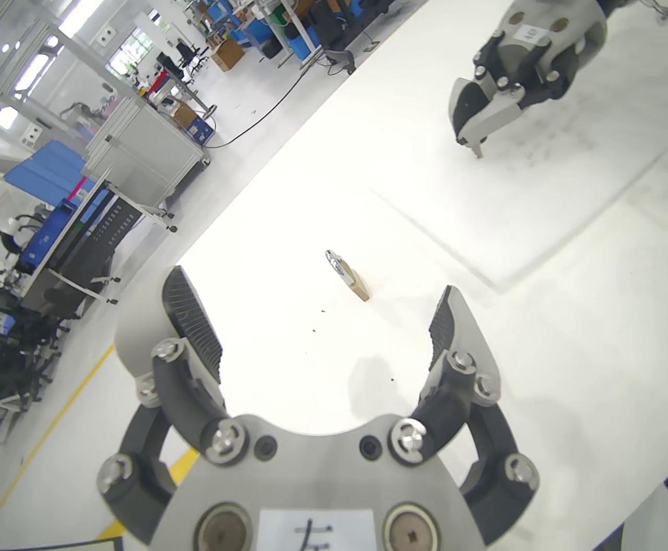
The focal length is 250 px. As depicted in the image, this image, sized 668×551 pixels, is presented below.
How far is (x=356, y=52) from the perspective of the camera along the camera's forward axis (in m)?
2.124

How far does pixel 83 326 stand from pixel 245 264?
395.6cm

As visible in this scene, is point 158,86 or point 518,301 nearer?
point 518,301

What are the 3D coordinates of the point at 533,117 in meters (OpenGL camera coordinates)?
(0.216, 0.164, -0.241)

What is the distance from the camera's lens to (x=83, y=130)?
93.63 inches

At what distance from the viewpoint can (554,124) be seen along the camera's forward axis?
0.227m

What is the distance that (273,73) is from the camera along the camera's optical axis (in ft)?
10.713

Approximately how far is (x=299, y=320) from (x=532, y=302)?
0.715ft

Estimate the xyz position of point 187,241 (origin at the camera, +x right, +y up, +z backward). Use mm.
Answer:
(-1311, 329, -2353)

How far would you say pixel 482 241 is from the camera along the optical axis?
22.1cm

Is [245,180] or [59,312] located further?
[59,312]

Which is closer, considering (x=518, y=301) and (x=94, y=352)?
(x=518, y=301)

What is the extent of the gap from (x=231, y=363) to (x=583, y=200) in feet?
1.300

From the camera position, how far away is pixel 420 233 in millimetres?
256

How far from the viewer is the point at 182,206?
9.303ft

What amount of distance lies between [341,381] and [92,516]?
245.4 cm

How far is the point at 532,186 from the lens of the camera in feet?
0.711

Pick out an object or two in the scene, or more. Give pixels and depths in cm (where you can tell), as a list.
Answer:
- thin clear sheet (495,282)
- padlock (348,277): 22.8 cm
- key (477,152): 23.8 cm
